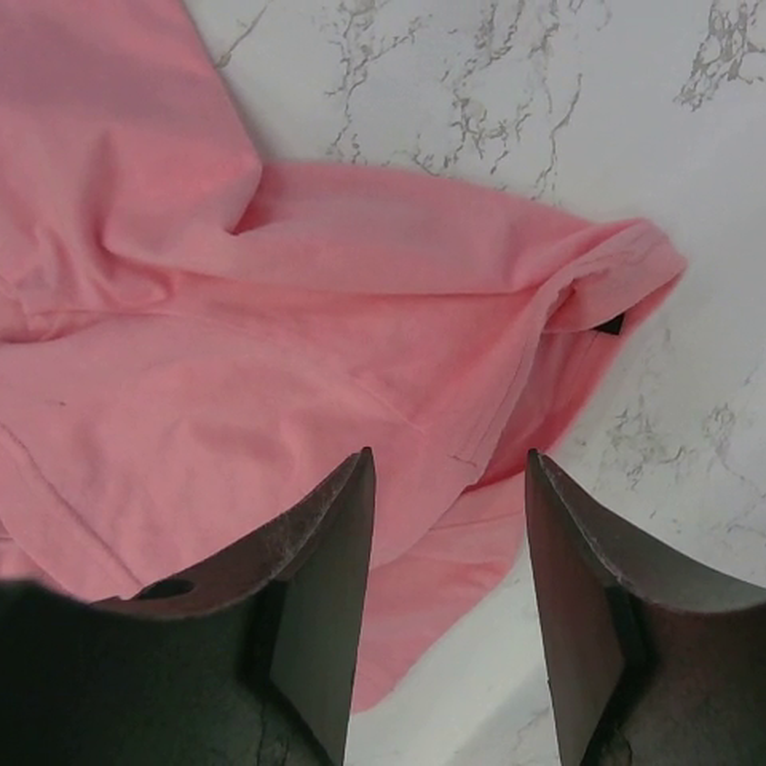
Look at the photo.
Question: how far sideways is the pink cloth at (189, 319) from the tool tip
A) 10.9 centimeters left
B) 10.9 centimeters right
Answer: A

Question: how far do I still have to push forward to be even with the pink cloth
A) 10.9 centimeters
B) 5.1 centimeters
Answer: A

